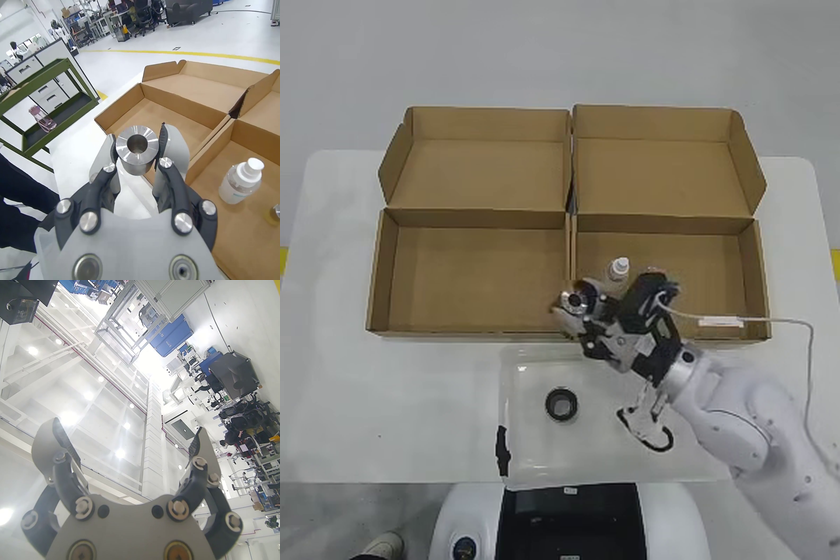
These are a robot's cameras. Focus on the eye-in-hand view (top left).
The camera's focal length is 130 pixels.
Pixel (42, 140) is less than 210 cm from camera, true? Yes
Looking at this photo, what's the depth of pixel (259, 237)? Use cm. Looks like 18.0 cm.
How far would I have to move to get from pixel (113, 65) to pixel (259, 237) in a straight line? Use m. Approximately 3.441 m.
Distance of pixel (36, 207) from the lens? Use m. About 0.764 m.
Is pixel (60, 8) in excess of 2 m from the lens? Yes
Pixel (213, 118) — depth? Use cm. About 28.7 cm.
